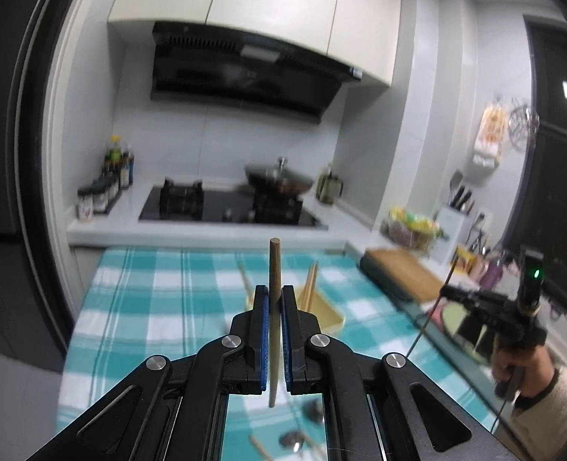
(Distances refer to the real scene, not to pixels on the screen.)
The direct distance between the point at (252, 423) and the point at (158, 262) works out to 521 millimeters.
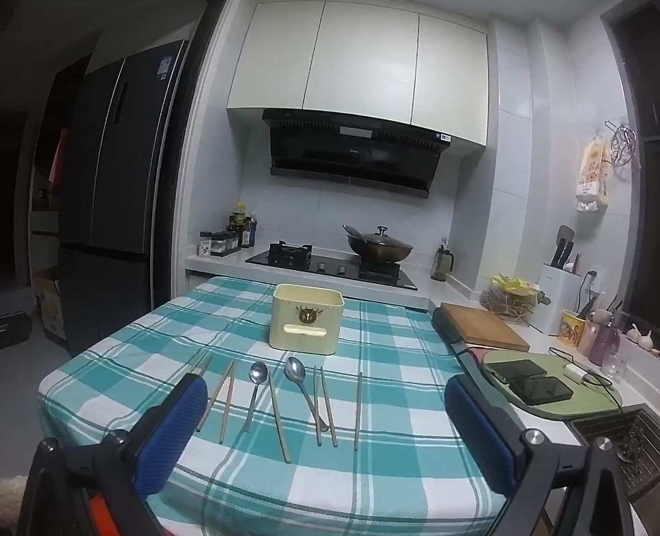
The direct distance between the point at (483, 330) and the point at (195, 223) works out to 1204 millimeters.
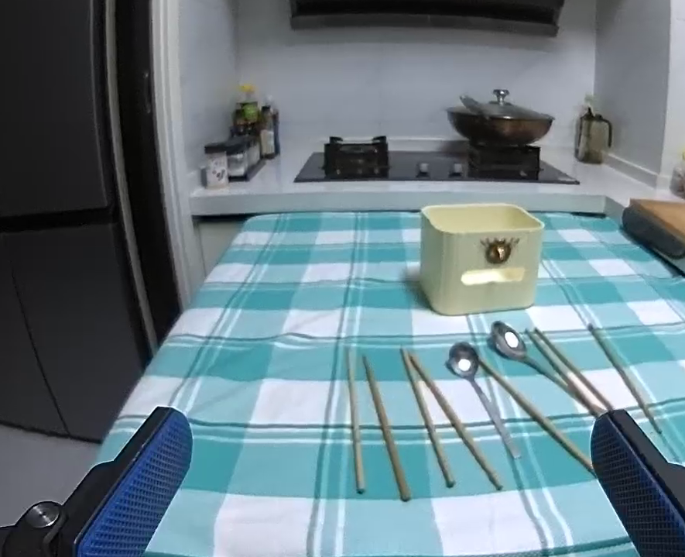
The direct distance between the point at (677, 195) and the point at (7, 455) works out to 2331 millimeters.
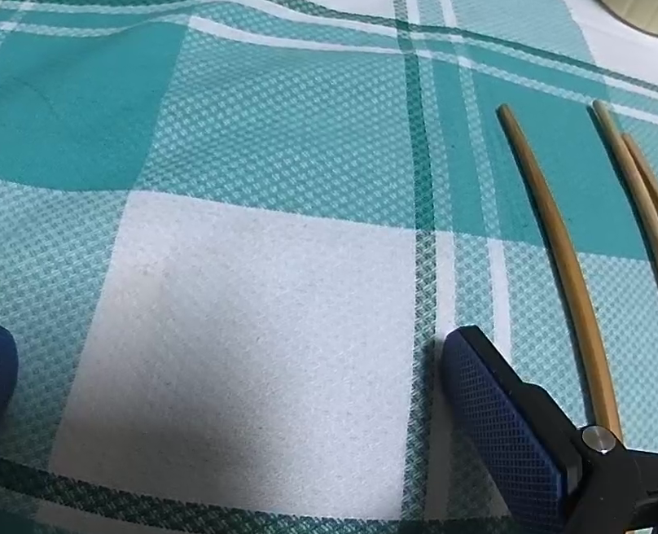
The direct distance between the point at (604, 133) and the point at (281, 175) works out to 132 millimeters.
